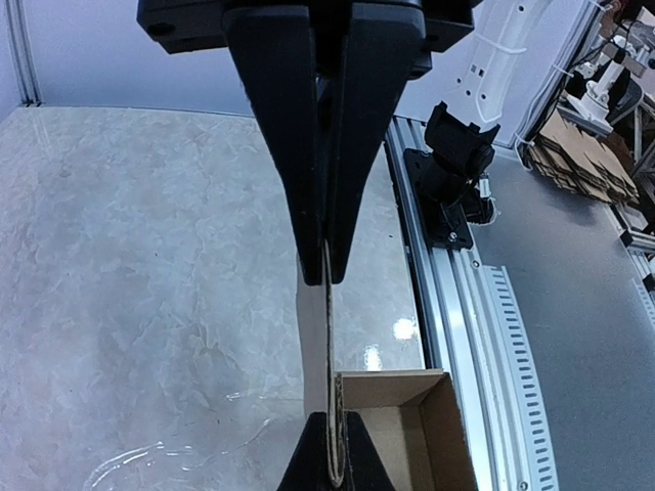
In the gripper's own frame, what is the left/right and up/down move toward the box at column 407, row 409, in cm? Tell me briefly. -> Shift 6.8 cm right and 16.4 cm down.
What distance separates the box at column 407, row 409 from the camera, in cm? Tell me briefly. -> 28.5 cm or so.
